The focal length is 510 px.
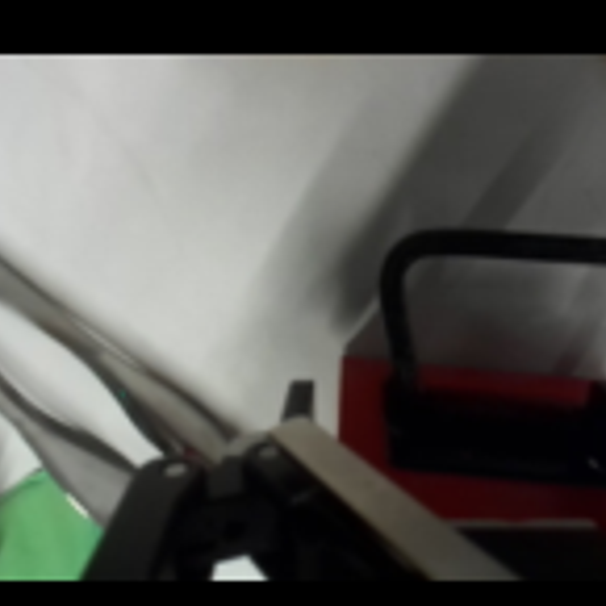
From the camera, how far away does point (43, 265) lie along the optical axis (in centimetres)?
20.5

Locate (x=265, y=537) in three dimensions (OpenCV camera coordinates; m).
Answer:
(-0.008, 0.049, 0.104)

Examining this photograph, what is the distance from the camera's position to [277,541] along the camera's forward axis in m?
0.104

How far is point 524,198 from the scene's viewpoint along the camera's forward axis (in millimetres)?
177

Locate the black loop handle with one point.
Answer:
[553,252]

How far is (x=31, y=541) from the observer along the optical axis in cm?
23.6

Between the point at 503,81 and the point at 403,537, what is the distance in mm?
149

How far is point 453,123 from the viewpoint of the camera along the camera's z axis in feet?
0.557

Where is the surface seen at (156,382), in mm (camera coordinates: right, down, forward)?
(-61, 34, 218)

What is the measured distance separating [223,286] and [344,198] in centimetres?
5.8

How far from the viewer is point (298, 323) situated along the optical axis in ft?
0.672

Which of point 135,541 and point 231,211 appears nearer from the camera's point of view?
point 135,541

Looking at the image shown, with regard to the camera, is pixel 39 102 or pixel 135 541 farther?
pixel 39 102

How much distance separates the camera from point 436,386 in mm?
171

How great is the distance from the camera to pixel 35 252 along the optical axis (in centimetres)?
20.3

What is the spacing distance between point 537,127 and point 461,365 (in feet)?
0.308

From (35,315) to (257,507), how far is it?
0.455ft

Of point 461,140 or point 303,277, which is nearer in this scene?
point 461,140
